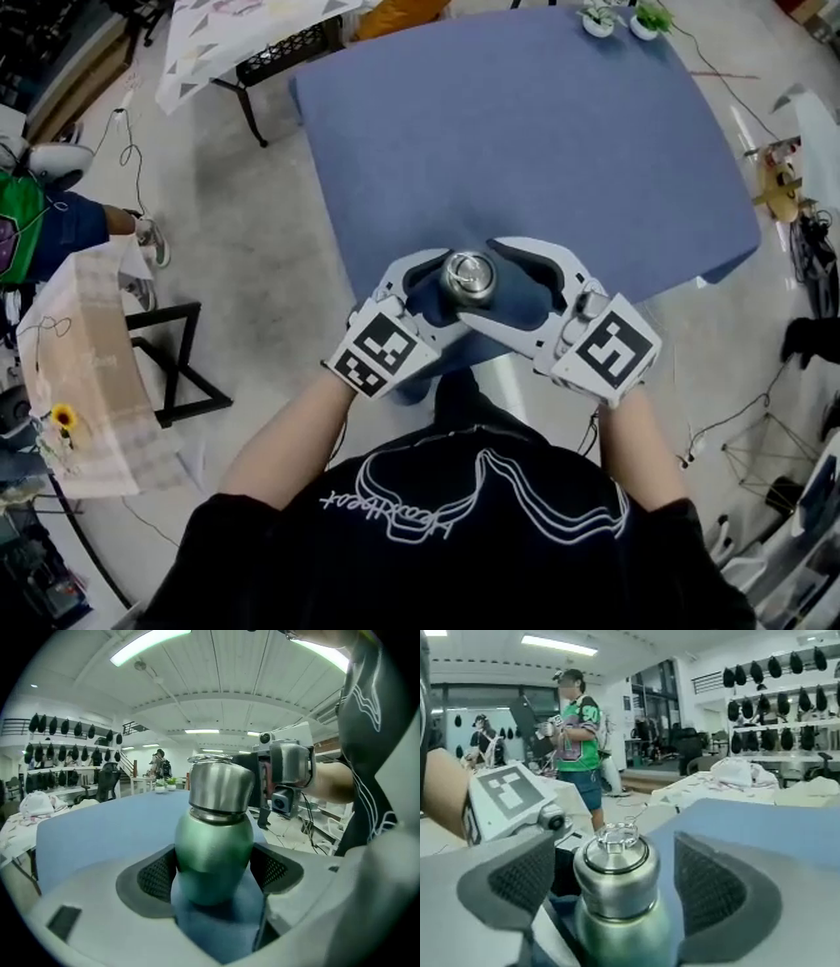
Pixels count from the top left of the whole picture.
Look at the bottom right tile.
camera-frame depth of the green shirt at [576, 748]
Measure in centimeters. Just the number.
126
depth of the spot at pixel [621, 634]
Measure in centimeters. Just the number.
209
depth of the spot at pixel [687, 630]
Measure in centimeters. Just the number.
212
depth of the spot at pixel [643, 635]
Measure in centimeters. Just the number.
222
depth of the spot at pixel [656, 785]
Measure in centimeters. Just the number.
324
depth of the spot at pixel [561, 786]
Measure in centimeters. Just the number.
109
